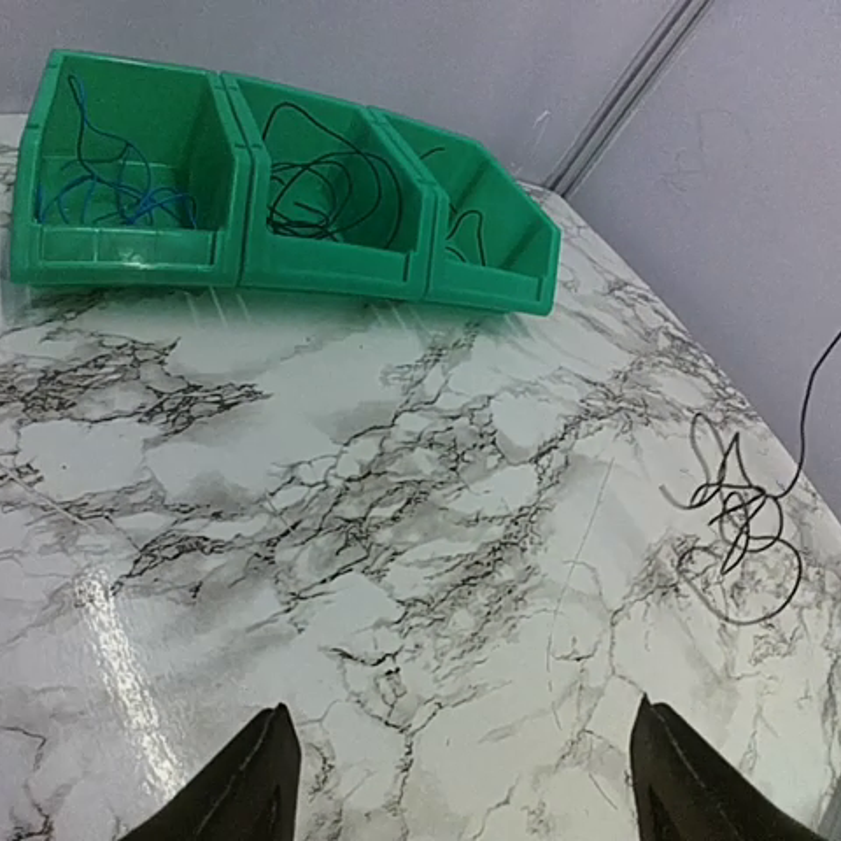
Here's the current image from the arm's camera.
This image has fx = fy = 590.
The left/right displacement of the green bin at (170, 109) relative to the tool tip is 20 centimeters left.
The forward distance from the fingertips along the approach axis to the green bin at (170, 109) is 33 centimeters.
The TCP, moving up or down in the tool frame to center on the green bin at (170, 109), needs to go 15 centimeters up.
